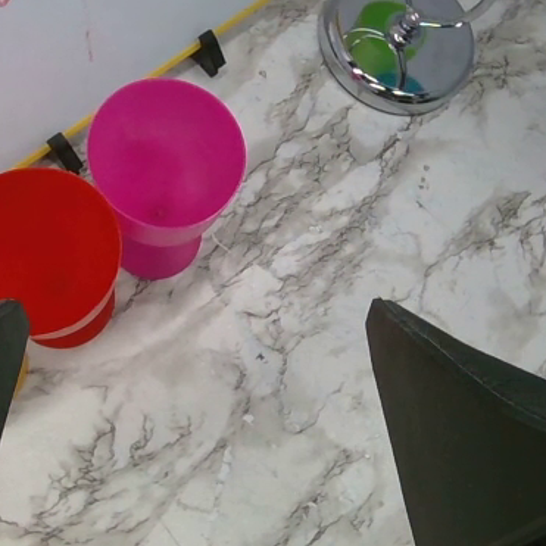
### If the red cup at 33,236's image x-coordinate (increasing rightward) were mistakenly reported using the magenta cup at 167,150's, would the value be too small or too large?
too large

### Turned upside down by a half turn, would the image show the magenta cup at 167,150 in its left half?
no

### If the photo were rotated 90 degrees clockwise, which would be further left: the red cup at 33,236 or the magenta cup at 167,150?
the red cup

